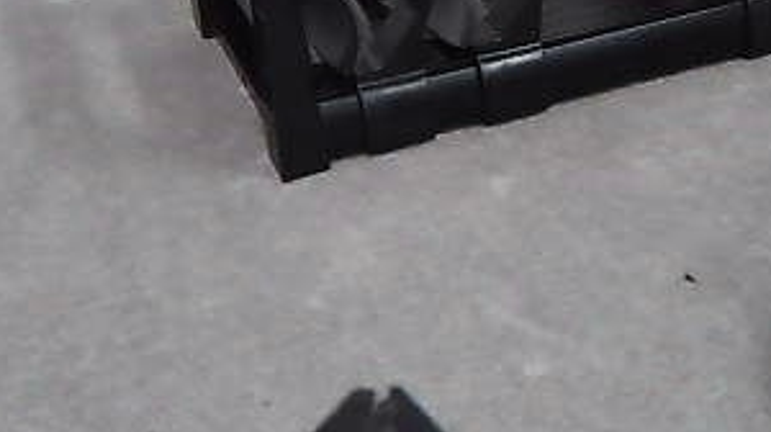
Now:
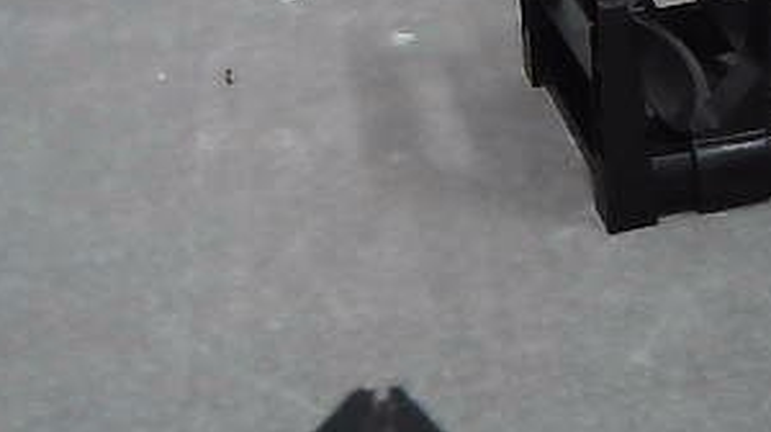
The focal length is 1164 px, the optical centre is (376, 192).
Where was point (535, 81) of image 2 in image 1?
[205, 32]
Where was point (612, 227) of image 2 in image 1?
[286, 175]
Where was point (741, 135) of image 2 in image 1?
[403, 76]
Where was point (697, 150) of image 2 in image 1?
[363, 93]
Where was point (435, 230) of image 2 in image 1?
[104, 191]
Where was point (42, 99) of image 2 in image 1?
out of view
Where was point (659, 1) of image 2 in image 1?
out of view
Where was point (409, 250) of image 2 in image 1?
[76, 214]
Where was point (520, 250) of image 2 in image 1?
[193, 205]
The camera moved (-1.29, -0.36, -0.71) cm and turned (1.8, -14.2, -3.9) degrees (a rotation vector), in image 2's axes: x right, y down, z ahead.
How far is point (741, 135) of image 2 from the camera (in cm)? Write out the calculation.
Same point in image 1: (403, 76)
Lens distortion: small
Corrected for the turn = (403, 76) rotated by (-1.8, 14.2, 3.9) degrees = (706, 122)
Parallax in x = 706 - 741 = -35 px
Pixels from centre = 706 - 376 = 330 px
Depth = (focal length × move right - pixels from centre × move ahead) / parallax = (1164 × (-1.29) - 330 × (-0.71)) / (-35) = (-1501.56 - (-234.3)) / (-35) = -1267.26 / (-35) = 36.2 cm
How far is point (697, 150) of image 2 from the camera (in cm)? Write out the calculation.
Same point in image 1: (363, 93)
Lens distortion: small
Corrected for the turn = (363, 93) rotated by (-1.8, 14.2, 3.9) degrees = (662, 137)
Parallax in x = 662 - 697 = -35 px
Pixels from centre = 662 - 376 = 286 px
Depth = (focal length × move right - pixels from centre × move ahead) / parallax = (1164 × (-1.29) - 286 × (-0.71)) / (-35) = (-1501.56 - (-203.06)) / (-35) = -1298.5 / (-35) = 37.1 cm
